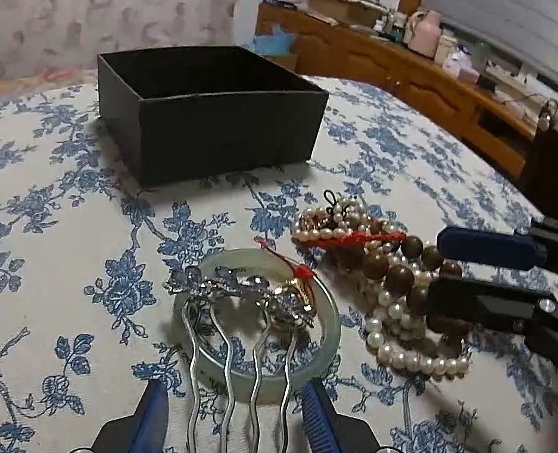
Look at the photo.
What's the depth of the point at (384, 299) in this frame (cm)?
16.3 cm.
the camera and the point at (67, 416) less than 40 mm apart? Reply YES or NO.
NO.
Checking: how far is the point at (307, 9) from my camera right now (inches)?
70.9 in.
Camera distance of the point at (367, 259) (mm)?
170 mm.
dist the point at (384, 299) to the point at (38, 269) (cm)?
16.4 cm.
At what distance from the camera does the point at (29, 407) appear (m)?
0.097 m.
